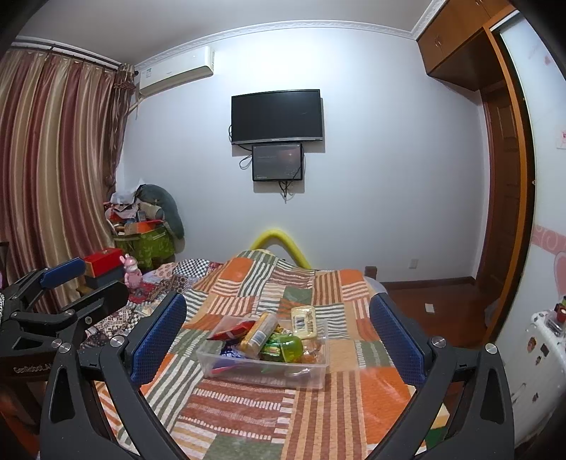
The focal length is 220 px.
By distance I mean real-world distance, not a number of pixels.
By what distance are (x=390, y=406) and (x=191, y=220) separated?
1.96 metres

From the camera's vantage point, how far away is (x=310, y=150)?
1.62 m

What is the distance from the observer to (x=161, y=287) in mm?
1086

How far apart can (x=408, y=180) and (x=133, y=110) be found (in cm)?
282.7

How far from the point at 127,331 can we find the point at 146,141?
1870 millimetres

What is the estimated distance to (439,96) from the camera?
1286 millimetres

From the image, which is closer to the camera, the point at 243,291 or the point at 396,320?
the point at 396,320

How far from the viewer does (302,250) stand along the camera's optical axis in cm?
182.6

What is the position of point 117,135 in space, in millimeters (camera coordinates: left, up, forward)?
(1657, 1041, 1634)

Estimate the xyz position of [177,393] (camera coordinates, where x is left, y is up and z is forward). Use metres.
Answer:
(0.202, -0.318, 0.322)

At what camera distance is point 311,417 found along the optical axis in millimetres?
264

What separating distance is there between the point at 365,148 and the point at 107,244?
2.35 m

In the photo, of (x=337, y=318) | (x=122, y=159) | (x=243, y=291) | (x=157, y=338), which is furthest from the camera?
(x=122, y=159)

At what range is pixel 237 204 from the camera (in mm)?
1804

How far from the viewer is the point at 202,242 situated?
75.83 inches

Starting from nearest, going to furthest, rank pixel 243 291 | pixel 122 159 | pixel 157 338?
pixel 157 338, pixel 243 291, pixel 122 159

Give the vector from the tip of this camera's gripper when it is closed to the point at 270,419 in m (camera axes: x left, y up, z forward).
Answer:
(0.012, -0.265, 0.135)

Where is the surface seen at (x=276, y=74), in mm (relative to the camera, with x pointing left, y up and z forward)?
(6, 1374, 1483)

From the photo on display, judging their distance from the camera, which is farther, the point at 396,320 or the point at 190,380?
the point at 190,380

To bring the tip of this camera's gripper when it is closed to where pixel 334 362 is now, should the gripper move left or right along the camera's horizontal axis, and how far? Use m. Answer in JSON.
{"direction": "right", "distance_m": 0.121}

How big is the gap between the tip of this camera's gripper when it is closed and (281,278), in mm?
829

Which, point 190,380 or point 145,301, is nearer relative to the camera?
point 190,380

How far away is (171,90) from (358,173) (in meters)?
1.94

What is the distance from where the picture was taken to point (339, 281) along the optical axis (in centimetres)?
87.6

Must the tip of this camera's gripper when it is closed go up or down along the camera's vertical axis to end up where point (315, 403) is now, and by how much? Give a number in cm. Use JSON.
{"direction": "down", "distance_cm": 25.6}

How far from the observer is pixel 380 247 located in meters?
1.73

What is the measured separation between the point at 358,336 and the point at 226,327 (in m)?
0.32
